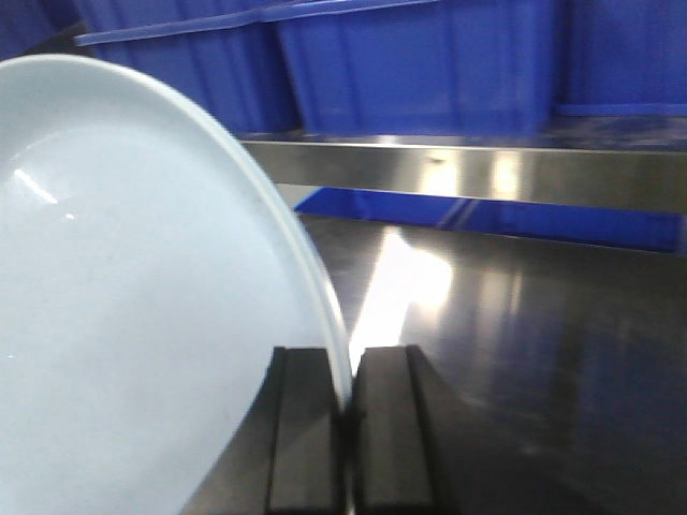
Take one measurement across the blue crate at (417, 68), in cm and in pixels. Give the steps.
True span: about 32.3 cm
Opposite edges: (290, 68), (552, 68)
Span in pixels = 552 - 290 = 262 px
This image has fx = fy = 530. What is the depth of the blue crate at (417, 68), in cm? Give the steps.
Distance from the camera = focal length * true span / span in pixels = 530 * 32.3 / 262 = 65.3 cm
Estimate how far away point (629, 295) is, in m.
0.51
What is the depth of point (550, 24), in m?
0.55
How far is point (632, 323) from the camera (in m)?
0.47
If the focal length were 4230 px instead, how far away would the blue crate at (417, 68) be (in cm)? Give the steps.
Distance from the camera = focal length * true span / span in pixels = 4230 * 32.3 / 262 = 521.5 cm
